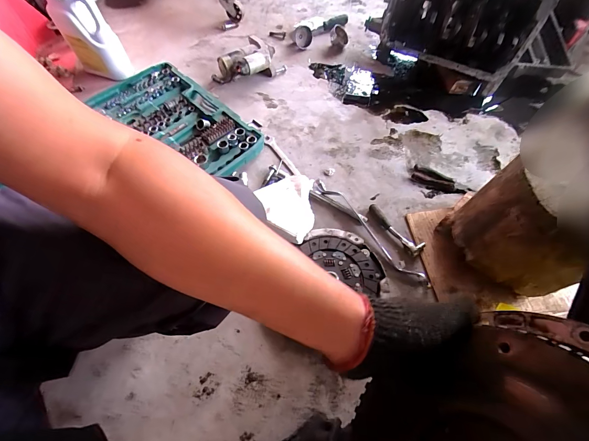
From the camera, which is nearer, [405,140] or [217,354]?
[217,354]

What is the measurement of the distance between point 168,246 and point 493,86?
3.501 ft

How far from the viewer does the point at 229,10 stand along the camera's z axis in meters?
1.09

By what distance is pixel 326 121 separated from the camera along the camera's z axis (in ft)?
2.89

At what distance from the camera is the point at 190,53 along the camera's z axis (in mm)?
1017

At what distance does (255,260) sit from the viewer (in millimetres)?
234

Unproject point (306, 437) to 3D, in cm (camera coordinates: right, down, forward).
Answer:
(1.9, 34.5, 47.4)

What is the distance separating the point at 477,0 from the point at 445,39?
108mm

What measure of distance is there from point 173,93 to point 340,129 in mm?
494

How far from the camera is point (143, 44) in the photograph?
1.10 metres

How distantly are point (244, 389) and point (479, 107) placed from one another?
102.9 centimetres

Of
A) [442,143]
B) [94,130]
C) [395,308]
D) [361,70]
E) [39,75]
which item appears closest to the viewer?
[39,75]

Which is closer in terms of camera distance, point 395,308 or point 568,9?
point 395,308

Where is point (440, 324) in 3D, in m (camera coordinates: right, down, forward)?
(0.116, 0.083, 0.237)

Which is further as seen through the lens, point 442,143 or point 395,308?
point 442,143

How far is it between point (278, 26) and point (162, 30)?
43.8cm

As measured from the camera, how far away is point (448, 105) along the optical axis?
0.96m

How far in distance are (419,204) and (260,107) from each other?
53.6 cm

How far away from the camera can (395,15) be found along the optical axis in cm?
84.2

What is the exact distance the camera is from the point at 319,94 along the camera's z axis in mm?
937

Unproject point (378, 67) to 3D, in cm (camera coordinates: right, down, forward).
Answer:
(29.6, -53.6, 104.2)

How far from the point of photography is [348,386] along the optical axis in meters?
0.54

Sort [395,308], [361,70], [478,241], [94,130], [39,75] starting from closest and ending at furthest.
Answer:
[39,75] < [94,130] < [395,308] < [478,241] < [361,70]
